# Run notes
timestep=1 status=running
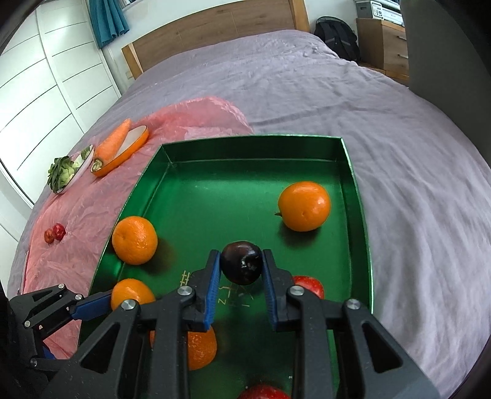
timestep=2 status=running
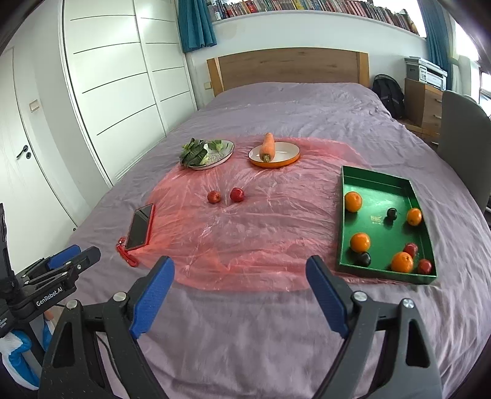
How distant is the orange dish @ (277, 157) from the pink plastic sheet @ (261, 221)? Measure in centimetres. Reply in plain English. Around 29.1 centimeters, point to point.
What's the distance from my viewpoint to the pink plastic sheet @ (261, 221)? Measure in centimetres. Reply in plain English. Somewhere near 38.9 centimeters.
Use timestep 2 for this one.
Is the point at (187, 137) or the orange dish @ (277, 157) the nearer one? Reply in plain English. The orange dish @ (277, 157) is the nearer one.
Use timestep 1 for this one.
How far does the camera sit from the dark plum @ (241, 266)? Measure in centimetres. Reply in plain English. It's 10.9 centimeters away.
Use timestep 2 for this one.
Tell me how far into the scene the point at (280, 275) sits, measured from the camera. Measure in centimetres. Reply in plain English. Roughly 28.8 centimeters.
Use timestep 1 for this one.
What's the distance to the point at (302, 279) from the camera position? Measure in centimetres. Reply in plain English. Estimated at 10.3 centimeters.
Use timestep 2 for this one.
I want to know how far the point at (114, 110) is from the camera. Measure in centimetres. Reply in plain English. 90.9 centimeters or so.
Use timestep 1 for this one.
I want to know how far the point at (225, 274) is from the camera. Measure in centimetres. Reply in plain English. Looks like 11.6 centimeters.
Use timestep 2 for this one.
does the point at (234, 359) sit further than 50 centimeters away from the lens No
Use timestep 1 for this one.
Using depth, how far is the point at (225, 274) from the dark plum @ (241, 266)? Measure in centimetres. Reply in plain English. Best guess: 1.5 centimeters.
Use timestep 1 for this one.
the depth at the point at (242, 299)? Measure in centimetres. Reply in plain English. It's about 12.7 centimeters away.
